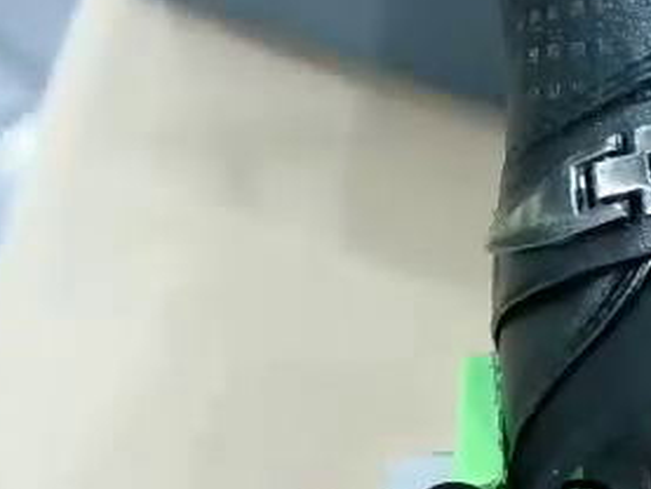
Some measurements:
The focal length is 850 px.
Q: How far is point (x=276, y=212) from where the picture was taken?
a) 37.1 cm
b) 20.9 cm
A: a
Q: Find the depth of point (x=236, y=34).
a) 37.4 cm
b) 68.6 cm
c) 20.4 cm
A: a
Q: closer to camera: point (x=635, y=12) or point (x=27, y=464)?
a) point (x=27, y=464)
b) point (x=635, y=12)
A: b
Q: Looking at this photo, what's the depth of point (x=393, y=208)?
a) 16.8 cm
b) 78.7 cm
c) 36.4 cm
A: c
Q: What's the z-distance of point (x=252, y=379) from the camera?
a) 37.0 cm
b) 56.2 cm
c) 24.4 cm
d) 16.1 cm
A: a
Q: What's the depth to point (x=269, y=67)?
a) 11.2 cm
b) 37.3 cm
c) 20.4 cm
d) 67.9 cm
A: b
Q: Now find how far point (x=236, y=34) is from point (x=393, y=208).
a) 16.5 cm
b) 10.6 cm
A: b
